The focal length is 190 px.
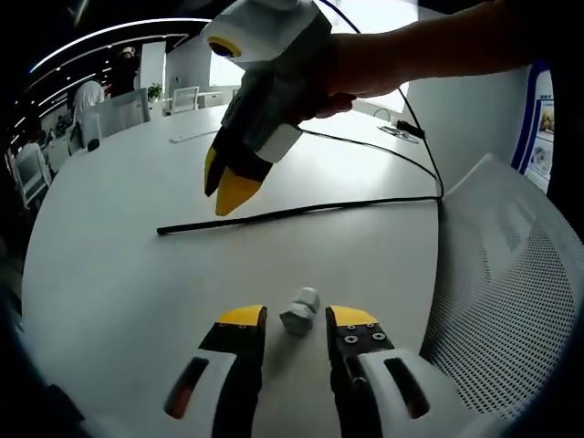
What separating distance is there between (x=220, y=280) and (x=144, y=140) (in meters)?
0.569

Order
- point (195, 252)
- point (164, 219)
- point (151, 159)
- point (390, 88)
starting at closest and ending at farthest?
point (390, 88)
point (195, 252)
point (164, 219)
point (151, 159)

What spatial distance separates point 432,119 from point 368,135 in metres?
1.783

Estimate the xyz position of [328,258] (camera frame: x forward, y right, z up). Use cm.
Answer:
(17.8, 3.1, -3.6)

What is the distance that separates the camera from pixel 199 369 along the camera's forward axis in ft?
0.152

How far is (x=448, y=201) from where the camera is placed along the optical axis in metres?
0.295

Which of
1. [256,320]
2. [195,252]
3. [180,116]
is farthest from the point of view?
[180,116]

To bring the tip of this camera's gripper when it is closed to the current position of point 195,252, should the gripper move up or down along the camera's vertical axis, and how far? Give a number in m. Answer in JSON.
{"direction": "up", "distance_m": 0.029}

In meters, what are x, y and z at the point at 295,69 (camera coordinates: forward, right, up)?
(0.090, 0.000, 0.091)

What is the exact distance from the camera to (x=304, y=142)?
17.90 inches

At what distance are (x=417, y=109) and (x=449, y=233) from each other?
2.276 metres

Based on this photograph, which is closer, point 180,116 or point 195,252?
point 195,252

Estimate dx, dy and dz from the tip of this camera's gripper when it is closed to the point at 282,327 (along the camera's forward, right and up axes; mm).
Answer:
(7, -12, -17)

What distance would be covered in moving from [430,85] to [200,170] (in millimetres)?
2500

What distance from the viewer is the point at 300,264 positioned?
17.0cm

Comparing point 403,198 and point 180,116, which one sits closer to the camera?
point 403,198

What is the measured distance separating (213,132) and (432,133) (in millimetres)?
2332

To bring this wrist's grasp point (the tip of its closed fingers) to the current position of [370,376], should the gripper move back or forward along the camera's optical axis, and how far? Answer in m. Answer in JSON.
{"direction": "back", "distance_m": 0.068}

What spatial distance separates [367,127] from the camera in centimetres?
87.3

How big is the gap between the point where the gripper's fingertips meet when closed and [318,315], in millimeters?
26

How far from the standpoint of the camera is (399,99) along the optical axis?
1.802 meters

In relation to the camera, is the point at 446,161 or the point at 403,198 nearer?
the point at 403,198

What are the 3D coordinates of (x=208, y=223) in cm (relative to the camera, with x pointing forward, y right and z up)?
(18.9, -9.1, -0.3)

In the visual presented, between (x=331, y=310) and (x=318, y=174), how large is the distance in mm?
248

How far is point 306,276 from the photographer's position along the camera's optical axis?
0.523ft

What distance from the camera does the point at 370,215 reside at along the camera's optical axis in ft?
0.797

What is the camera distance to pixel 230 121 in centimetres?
14.2
